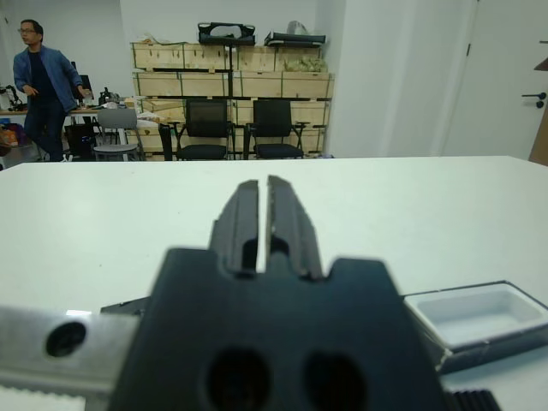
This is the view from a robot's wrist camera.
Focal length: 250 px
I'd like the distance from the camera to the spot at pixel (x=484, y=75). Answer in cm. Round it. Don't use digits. Two hundred thirty-one centimetres.
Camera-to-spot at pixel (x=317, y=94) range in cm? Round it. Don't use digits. Two hundred ninety-one centimetres.
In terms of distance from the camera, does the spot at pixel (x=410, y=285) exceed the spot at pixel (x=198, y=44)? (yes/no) No.
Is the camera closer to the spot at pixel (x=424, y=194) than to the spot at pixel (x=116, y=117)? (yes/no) Yes.
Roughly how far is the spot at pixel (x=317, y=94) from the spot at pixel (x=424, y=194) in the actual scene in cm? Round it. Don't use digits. Two hundred seventy-eight centimetres.
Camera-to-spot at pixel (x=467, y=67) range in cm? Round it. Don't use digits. Two hundred fifty centimetres.
